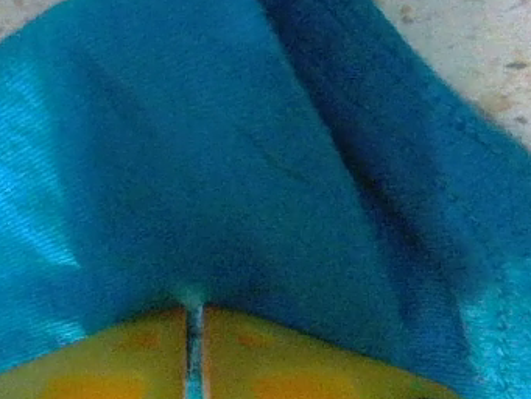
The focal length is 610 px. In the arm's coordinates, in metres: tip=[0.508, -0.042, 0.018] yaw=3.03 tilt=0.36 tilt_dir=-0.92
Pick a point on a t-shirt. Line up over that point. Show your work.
T-shirt: at (140, 169)
Where the gripper would land: (196, 337)
Gap right in the image ~ -0.007 m
Gap up in the image ~ 0.027 m
Image right, in the arm's axes = (cos(yaw), sin(yaw)) = (cos(3.03), sin(3.03)) = (-0.994, 0.111)
Image up, in the arm's axes = (-sin(yaw), cos(yaw)) = (-0.111, -0.994)
Move = gap right * image right + gap up * image up = -0.007 * (-0.994, 0.111) + 0.027 * (-0.111, -0.994) = (0.004, -0.028) m
Goal = tip + move = (0.508, -0.042) + (0.004, -0.028) = (0.512, -0.070) m
Distance to move = sqrt(0.004**2 + (-0.028)**2) = 0.028 m
Lined up to begin with (within 0.02 m)? 0.028 >= 0.02, so no
